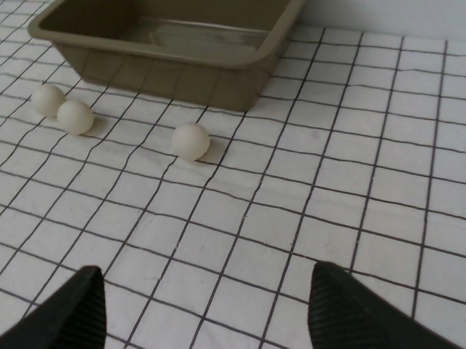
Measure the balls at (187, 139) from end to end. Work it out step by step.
True size ≈ 3.9 cm
Edges: (173, 132), (207, 151)
Size in pixels = √((207 − 173)² + (151 − 132)²) = 39 px
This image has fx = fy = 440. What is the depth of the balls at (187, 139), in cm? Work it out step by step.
Distance = focal length × true size ÷ size in pixels = 440 × 3.9 ÷ 39 = 44.0 cm
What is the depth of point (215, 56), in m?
0.434
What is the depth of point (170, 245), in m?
0.396
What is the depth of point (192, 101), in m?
0.521
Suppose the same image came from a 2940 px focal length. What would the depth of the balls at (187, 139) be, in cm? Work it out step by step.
Distance = focal length × true size ÷ size in pixels = 2940 × 3.9 ÷ 39 = 294.0 cm
